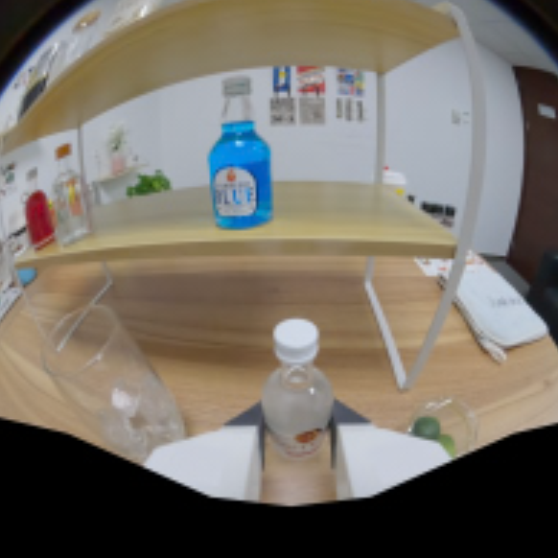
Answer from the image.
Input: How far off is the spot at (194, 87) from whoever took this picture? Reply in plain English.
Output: The depth of the spot at (194, 87) is 146.0 cm.
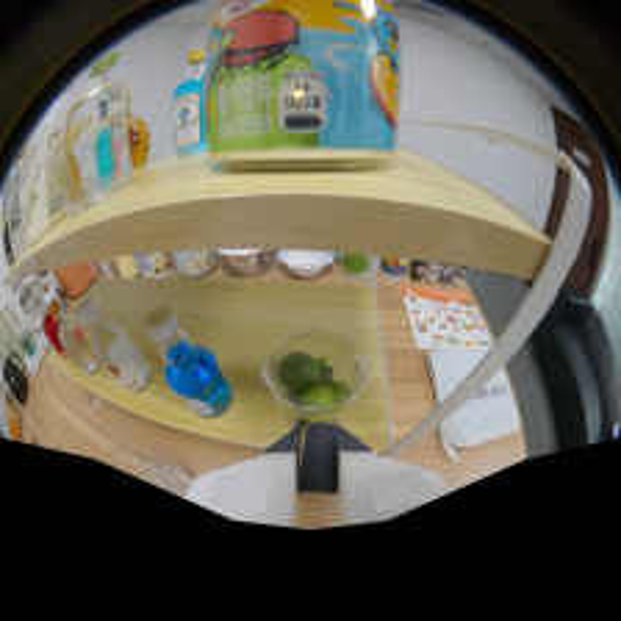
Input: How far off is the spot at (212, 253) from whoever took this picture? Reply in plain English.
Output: The depth of the spot at (212, 253) is 54.5 cm.
